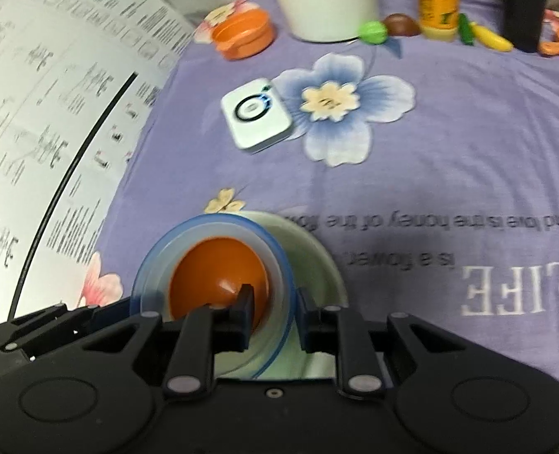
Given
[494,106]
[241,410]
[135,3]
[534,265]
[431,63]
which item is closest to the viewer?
[241,410]

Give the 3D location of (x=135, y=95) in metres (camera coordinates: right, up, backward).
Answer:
(-0.229, 0.209, -0.420)

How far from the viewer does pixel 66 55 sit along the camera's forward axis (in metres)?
0.343

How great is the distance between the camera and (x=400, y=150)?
259mm

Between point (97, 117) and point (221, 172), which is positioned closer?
point (221, 172)

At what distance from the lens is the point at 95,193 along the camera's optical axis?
364 millimetres

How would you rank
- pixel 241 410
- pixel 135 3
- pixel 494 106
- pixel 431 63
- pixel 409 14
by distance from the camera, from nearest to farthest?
1. pixel 241 410
2. pixel 494 106
3. pixel 431 63
4. pixel 409 14
5. pixel 135 3

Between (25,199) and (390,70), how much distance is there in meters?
0.485

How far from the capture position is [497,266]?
19.2 centimetres

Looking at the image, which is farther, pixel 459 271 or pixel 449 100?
pixel 449 100

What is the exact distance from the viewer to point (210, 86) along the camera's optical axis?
379mm

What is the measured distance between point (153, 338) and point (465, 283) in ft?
0.692

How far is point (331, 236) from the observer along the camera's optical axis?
9.63 inches

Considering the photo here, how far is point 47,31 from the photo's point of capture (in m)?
0.321

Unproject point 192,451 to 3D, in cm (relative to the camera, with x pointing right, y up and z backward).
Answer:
(-1.4, -3.6, -3.9)

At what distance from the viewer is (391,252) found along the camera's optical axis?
0.738 ft

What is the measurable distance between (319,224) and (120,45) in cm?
45.7

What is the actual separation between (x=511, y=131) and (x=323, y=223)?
21.5 cm

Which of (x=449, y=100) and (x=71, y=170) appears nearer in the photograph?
(x=449, y=100)

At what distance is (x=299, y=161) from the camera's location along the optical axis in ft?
0.936

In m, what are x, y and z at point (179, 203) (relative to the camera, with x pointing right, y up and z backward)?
(-0.104, 0.025, -0.309)

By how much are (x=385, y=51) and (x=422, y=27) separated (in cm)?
6.7

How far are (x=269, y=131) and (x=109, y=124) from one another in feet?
0.872
